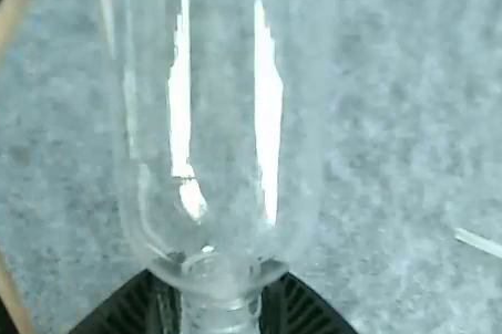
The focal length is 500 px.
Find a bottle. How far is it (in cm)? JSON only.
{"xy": [217, 6], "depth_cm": 10.8}
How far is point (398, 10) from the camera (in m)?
0.116
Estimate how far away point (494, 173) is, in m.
0.127
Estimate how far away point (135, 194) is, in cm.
12.5
